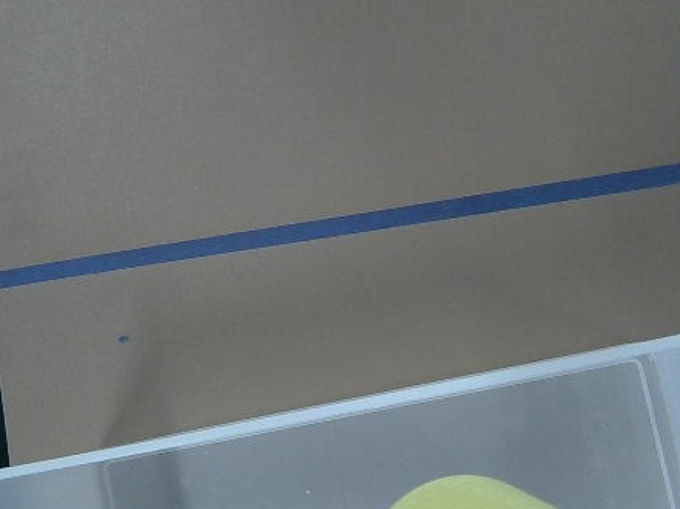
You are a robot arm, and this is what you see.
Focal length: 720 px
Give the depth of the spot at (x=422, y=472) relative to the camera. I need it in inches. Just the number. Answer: 14.3
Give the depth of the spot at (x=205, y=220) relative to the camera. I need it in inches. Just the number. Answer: 15.5
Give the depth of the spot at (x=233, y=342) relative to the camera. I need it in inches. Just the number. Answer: 15.2
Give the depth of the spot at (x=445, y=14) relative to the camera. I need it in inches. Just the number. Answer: 15.1
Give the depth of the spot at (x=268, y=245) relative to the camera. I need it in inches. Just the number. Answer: 15.2
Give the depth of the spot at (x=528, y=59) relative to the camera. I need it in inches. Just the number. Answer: 14.8
